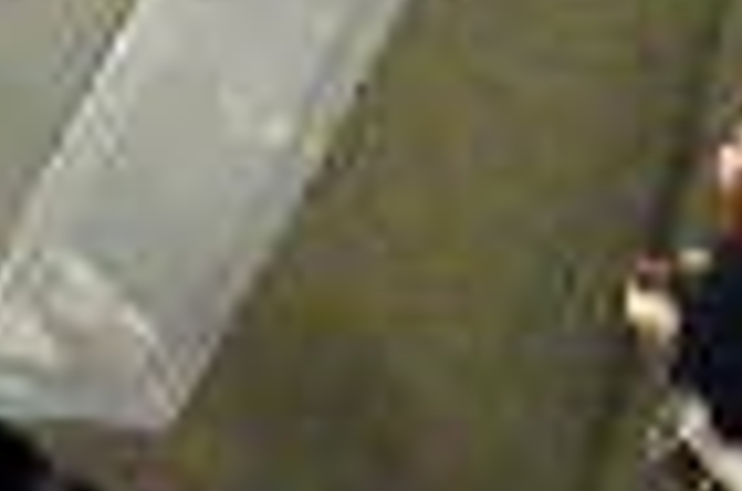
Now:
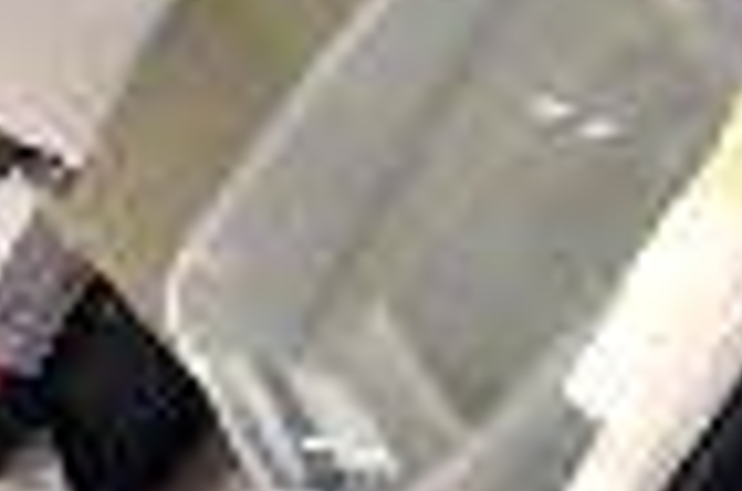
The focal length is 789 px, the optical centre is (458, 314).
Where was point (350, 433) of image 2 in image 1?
[12, 339]
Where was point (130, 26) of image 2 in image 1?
out of view
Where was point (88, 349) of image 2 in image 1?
out of view
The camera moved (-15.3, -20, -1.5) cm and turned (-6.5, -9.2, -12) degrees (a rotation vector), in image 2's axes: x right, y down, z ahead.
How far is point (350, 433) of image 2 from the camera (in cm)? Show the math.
Same point in image 1: (12, 339)
Lens distortion: too large to triangulate
Estimated depth ≈ 60.9 cm
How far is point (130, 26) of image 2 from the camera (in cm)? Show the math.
Same point in image 1: out of view, so can't triangulate
Estimated depth ≈ 124.3 cm
